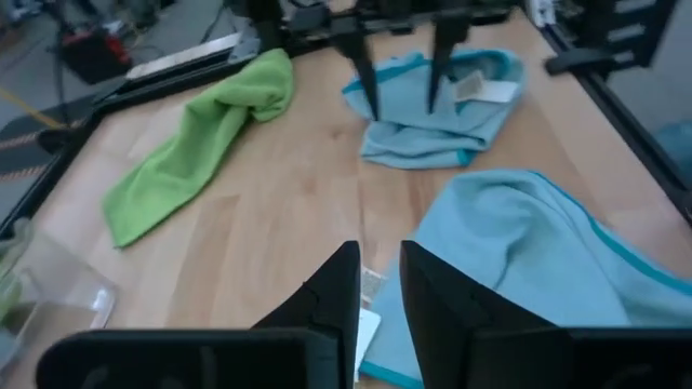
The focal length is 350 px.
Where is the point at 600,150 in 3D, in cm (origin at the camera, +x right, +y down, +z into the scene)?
(21.4, -4.0, 29.4)

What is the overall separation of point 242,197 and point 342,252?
0.321m

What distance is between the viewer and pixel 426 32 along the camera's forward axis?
49.9 cm

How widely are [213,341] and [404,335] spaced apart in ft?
0.731

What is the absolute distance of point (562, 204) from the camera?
0.813ft

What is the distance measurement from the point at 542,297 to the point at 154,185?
0.434 metres

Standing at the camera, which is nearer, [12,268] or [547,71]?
[12,268]

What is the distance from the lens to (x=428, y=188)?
32.3 centimetres

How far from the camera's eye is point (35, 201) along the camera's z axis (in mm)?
512

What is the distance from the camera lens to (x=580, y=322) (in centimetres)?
19.0

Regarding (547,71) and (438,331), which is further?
(547,71)

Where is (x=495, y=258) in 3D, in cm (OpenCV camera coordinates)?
(10.3, 4.3, 24.5)

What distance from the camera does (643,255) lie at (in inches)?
8.85

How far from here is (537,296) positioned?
0.213m

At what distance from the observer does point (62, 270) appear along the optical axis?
1.022 ft

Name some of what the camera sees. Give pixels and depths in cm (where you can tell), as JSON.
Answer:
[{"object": "large light blue towel", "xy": [530, 249], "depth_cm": 23.9}, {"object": "clear plastic bin", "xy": [54, 292]}, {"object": "small bunched light blue towel", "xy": [433, 135], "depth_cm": 34.2}]

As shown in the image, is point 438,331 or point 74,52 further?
point 74,52

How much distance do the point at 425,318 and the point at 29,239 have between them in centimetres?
33.9
